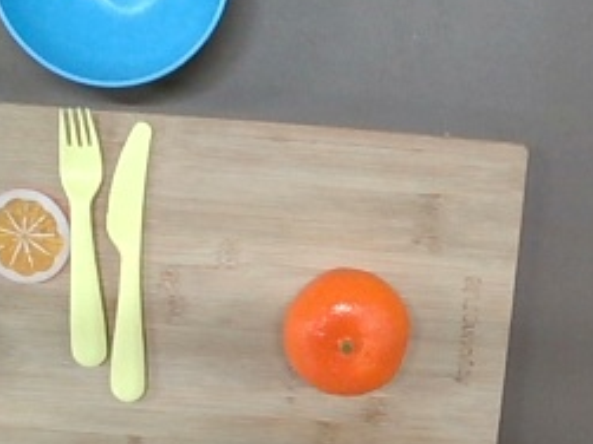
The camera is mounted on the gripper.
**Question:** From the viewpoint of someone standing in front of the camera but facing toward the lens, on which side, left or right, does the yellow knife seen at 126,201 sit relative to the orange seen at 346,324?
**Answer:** right

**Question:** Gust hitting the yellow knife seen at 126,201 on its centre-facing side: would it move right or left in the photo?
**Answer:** left

